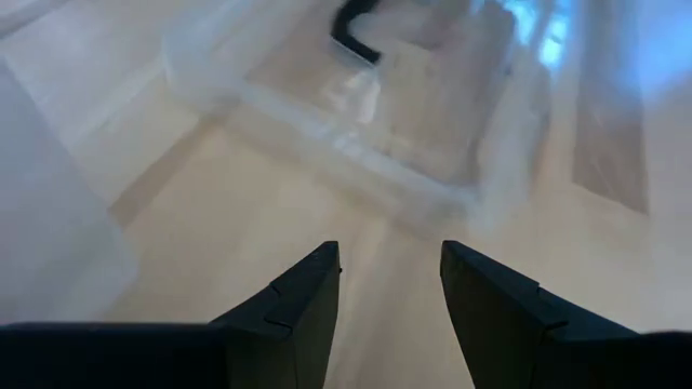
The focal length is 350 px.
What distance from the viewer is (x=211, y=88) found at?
0.190 meters

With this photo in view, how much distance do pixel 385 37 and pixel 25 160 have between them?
208mm

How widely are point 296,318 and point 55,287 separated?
12.2 cm

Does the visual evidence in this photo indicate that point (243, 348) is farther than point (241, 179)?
No

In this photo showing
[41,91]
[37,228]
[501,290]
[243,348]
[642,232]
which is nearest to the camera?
[243,348]

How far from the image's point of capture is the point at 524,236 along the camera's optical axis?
18.6 cm

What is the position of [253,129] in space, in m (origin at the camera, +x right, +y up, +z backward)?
(-0.050, 0.036, -0.182)

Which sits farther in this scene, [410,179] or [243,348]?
[410,179]

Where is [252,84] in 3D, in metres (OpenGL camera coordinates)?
(-0.054, 0.064, -0.195)

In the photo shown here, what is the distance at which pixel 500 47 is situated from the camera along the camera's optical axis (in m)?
0.259

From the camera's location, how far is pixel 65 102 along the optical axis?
0.171 metres

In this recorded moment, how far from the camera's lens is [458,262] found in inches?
3.42

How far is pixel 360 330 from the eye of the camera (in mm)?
150

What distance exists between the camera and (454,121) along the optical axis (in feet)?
0.690

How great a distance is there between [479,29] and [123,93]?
244 mm

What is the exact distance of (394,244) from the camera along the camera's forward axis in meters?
0.173

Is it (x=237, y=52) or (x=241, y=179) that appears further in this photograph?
(x=237, y=52)

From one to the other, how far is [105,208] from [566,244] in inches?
9.00

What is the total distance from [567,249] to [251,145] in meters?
0.178

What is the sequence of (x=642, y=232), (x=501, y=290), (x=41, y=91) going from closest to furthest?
(x=501, y=290) < (x=41, y=91) < (x=642, y=232)

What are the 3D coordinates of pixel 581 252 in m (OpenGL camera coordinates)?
(0.127, -0.030, -0.190)

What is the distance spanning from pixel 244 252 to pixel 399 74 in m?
0.145

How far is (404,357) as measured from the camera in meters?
0.148
